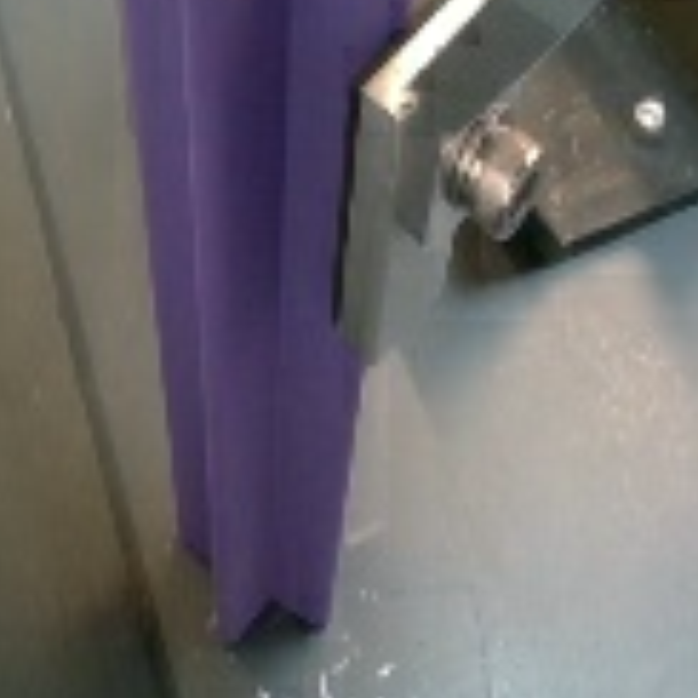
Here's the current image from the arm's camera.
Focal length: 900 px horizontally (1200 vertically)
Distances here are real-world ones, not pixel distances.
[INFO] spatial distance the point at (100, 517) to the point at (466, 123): 14 cm
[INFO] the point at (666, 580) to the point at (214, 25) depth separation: 13 cm
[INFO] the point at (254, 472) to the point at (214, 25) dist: 9 cm
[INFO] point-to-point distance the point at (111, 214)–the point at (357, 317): 16 cm
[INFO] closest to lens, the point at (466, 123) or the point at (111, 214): the point at (466, 123)
